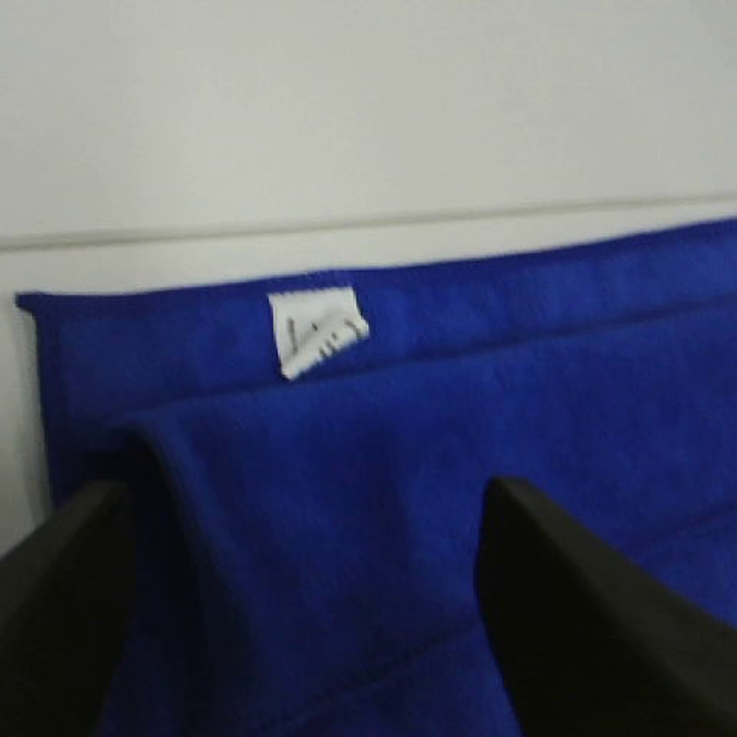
Tell me how far the end effector's fingertips are from the blue towel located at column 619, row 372. -> 13.7 centimeters
